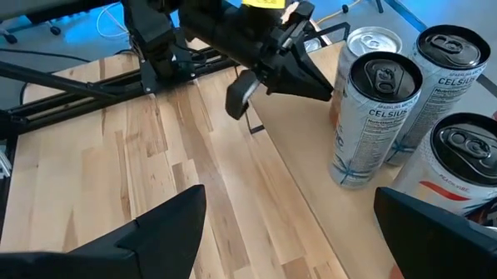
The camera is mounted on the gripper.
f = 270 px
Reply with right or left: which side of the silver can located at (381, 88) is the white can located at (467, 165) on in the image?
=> right
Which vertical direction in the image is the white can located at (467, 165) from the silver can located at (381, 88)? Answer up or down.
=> down
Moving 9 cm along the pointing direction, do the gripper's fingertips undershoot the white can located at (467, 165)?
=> No.
